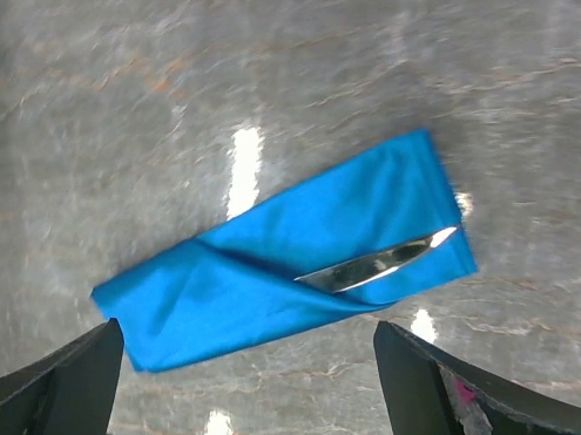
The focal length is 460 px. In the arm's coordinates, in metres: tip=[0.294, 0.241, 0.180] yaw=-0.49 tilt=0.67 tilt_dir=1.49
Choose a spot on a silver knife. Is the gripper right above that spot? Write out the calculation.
Silver knife: at (345, 276)
Going straight down, the gripper lands at: (323, 242)
Error right in the picture ~ 0.015 m
Error up in the picture ~ -0.020 m
Picture right, in the arm's axes = (cos(yaw), sin(yaw)) = (cos(-0.49), sin(-0.49)) = (0.882, -0.471)
Picture up, in the arm's axes = (-sin(yaw), cos(yaw)) = (0.471, 0.882)
Move = error right * picture right + error up * picture up = 0.015 * (0.882, -0.471) + (-0.020) * (0.471, 0.882) = (0.004, -0.025) m
New position = tip + move = (0.294, 0.241) + (0.004, -0.025) = (0.298, 0.216) m
Length of the move = sqrt(0.004**2 + (-0.025)**2) = 0.025 m
Lined up (within 0.02 m)? 0.025 >= 0.02, so no
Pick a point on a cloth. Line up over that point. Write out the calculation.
Cloth: at (217, 293)
Going straight down, the gripper lands at: (323, 242)
Error right in the picture ~ -0.068 m
Error up in the picture ~ -0.036 m
Picture right, in the arm's axes = (cos(yaw), sin(yaw)) = (cos(-0.49), sin(-0.49)) = (0.882, -0.471)
Picture up, in the arm's axes = (-sin(yaw), cos(yaw)) = (0.471, 0.882)
Move = error right * picture right + error up * picture up = -0.068 * (0.882, -0.471) + (-0.036) * (0.471, 0.882) = (-0.077, 0.000) m
New position = tip + move = (0.294, 0.241) + (-0.077, 0.000) = (0.217, 0.241) m
Length of the move = sqrt((-0.077)**2 + 0.000**2) = 0.077 m
Lined up to begin with (within 0.02 m)? 0.077 >= 0.02, so no
